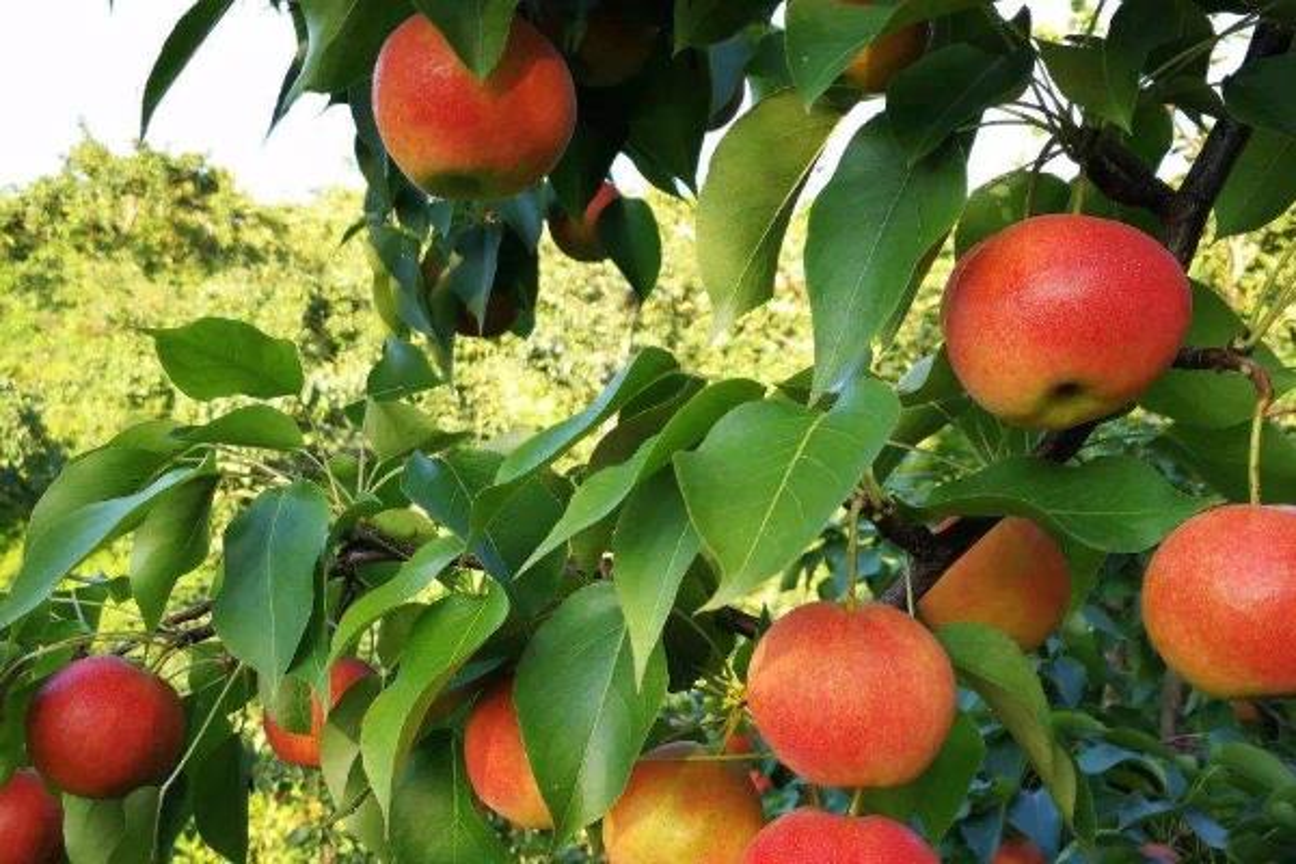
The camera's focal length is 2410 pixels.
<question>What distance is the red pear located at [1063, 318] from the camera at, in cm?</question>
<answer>Approximately 72.8 cm.</answer>
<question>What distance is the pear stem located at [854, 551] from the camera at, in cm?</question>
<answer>Approximately 71.8 cm.</answer>
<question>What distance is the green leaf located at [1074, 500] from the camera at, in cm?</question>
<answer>Approximately 76.1 cm.</answer>
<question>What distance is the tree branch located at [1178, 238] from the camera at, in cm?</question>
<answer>Approximately 80.1 cm.</answer>
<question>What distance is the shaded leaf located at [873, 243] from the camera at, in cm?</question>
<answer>Approximately 74.7 cm.</answer>
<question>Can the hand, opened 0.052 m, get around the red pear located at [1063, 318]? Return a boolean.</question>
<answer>False</answer>
